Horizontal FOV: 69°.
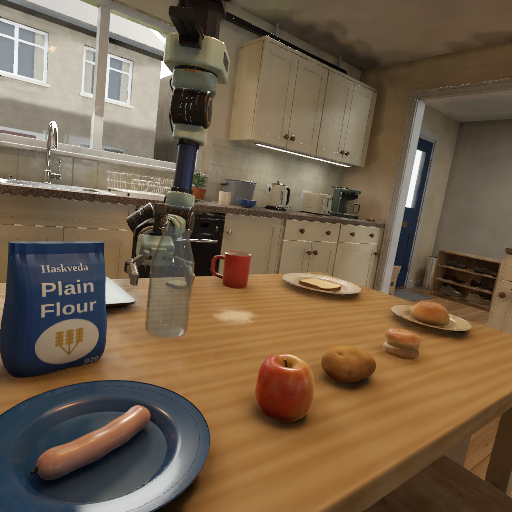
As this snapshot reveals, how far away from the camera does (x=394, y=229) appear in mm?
3551

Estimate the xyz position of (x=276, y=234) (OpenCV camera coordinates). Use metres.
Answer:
(0.154, -0.161, 2.811)

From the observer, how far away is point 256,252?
273.9cm

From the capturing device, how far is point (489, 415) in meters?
0.576

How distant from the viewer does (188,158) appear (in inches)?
46.15

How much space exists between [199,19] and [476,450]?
207.5 centimetres

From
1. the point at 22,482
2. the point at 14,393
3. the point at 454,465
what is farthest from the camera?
the point at 454,465

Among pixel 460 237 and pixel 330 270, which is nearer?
pixel 330 270

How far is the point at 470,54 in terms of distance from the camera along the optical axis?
3019 mm

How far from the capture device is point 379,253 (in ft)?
12.012

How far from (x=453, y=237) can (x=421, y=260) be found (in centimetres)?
53.9

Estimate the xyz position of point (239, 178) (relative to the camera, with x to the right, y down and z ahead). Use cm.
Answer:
(-14.1, -66.2, 319.8)

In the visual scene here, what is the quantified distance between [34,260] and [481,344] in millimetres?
907

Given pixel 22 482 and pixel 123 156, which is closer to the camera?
pixel 22 482

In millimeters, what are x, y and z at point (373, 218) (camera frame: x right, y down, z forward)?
(1166, -372, 3716)

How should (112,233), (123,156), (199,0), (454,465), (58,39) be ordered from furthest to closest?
(58,39), (123,156), (112,233), (199,0), (454,465)

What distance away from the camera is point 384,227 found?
359.9 centimetres

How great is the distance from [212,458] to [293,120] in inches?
116.48

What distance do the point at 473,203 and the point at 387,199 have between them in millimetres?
2311

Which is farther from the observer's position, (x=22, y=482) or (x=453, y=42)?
(x=453, y=42)

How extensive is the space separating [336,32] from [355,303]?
9.239 feet

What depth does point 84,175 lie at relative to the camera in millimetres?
2451

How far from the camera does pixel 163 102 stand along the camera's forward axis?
1310.5 cm
